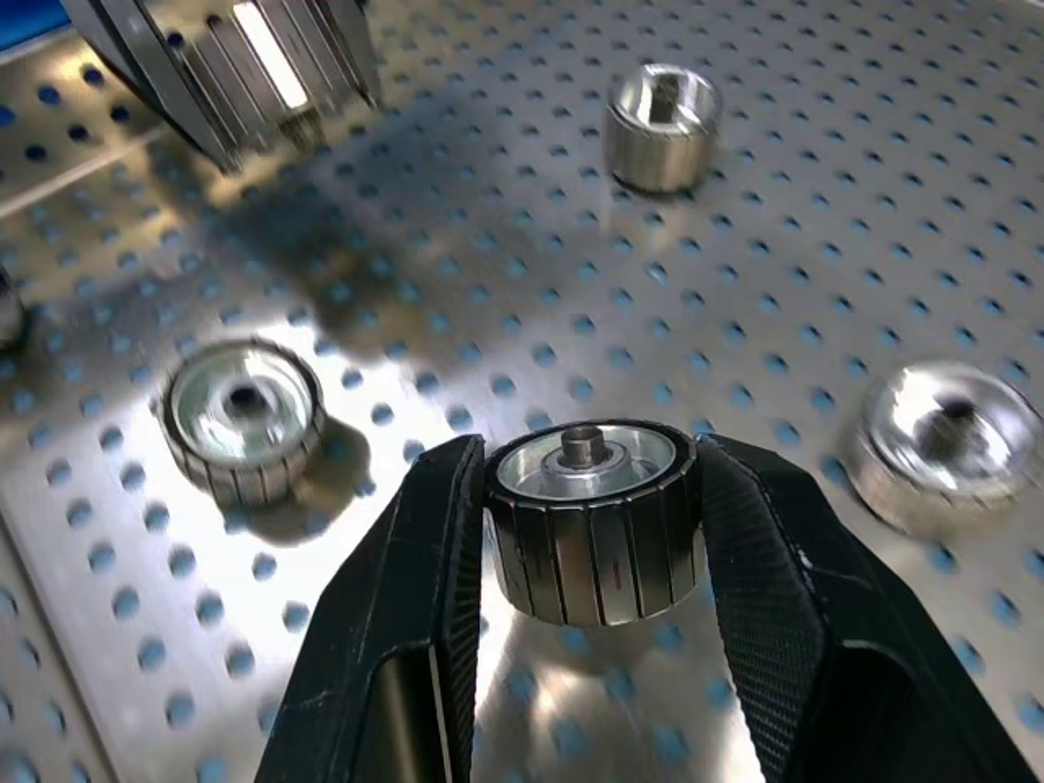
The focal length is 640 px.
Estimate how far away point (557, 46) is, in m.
0.249
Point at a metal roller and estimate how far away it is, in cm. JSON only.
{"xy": [592, 498], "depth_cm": 8.9}
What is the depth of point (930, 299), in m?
0.180
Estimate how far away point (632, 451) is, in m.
0.108
